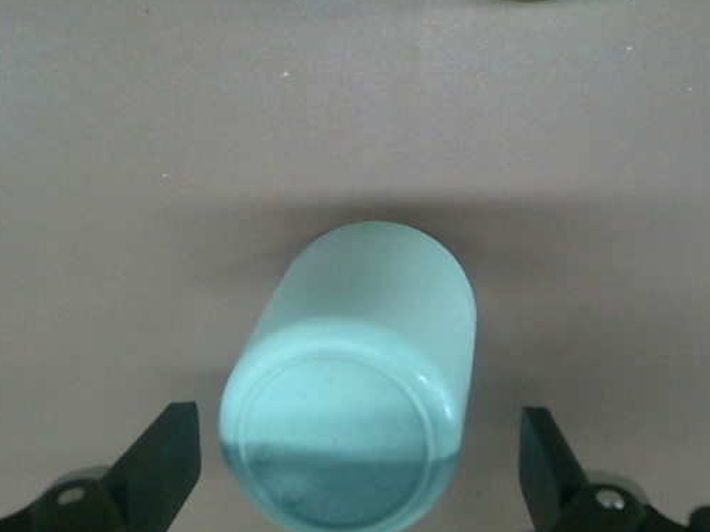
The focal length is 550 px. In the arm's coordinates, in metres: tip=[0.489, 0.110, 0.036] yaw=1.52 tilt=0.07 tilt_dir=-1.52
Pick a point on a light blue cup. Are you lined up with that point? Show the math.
Light blue cup: pixel (348, 388)
Spot straight below the gripper: (364, 420)
Offset right in the picture ≈ 0.003 m
Offset up in the picture ≈ 0.028 m
Picture right, in the arm's axes = (cos(yaw), sin(yaw)) = (cos(1.52), sin(1.52)) = (0.051, 0.999)
Picture up, in the arm's axes = (-sin(yaw), cos(yaw)) = (-0.999, 0.051)
Move = offset right × picture right + offset up × picture up = 0.003 × (0.051, 0.999) + 0.028 × (-0.999, 0.051) = (-0.028, 0.004) m
Target = tip + move = (0.489, 0.110) + (-0.028, 0.004) = (0.461, 0.114) m
Length of the move = √((-0.028)² + 0.004²) = 0.028 m
Lined up (within 0.02 m)? 0.028 ≥ 0.02, so no
